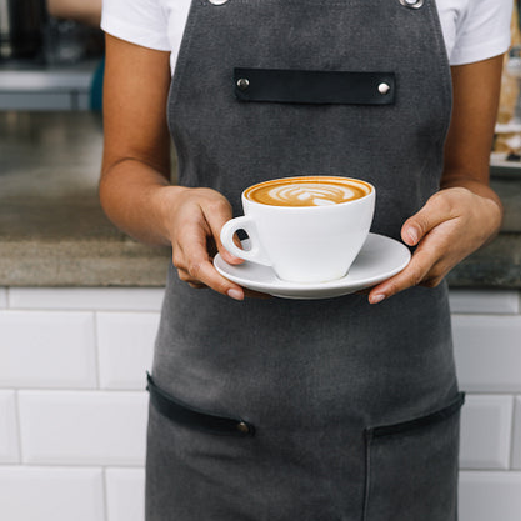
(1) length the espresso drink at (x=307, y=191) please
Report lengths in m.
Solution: Somewhere around 0.105 m.
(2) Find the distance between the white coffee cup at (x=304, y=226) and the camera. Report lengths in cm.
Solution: Looks like 131.3 cm.
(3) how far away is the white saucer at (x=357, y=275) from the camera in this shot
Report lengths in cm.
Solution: Depth: 134.1 cm.
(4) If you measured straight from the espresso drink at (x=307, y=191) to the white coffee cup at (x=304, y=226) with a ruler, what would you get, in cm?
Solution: Best guess: 5.8 cm.
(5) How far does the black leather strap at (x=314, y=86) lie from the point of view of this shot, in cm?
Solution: 145.6 cm, roughly.
